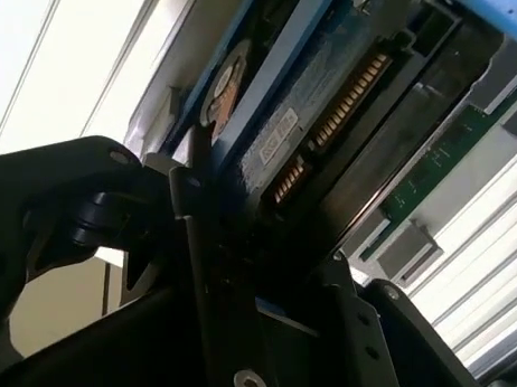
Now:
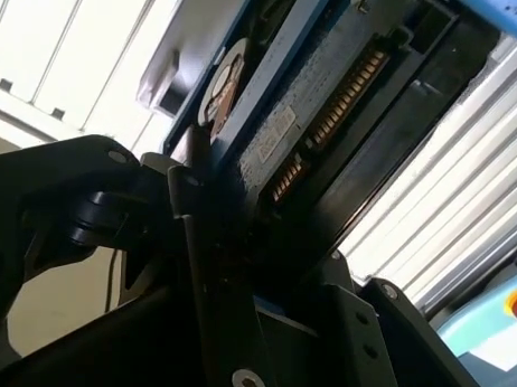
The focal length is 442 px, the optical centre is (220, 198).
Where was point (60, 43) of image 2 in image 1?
[24, 83]
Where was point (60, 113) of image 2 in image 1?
hidden
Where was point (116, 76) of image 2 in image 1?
[97, 123]
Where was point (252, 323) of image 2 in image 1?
on the gripper
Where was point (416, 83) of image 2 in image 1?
moved
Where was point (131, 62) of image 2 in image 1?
[116, 105]
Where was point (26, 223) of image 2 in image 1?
on the gripper
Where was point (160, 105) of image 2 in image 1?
hidden
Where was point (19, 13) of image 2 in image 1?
out of view
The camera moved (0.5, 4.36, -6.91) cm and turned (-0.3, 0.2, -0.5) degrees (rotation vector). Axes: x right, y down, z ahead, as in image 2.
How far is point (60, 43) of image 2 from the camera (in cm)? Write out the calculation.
In image 1: (24, 83)
Lens distortion: small
Without the rotation = (24, 83) rotated by (0.3, -0.2, 0.5) degrees = (23, 79)
Disparity in x = 23 - 60 = -37 px
Pixels from centre = 23 - 220 = -197 px
Depth = (focal length * move right - pixels from centre * move ahead) / disparity = (442 * 0.5 - (-197) * (-6.91)) / (-37) = (221 - 1361.27) / (-37) = -1140.27 / (-37) = 30.8 cm
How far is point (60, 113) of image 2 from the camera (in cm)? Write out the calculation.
In image 1: hidden, so can't triangulate
Estimated depth ~ 32.9 cm
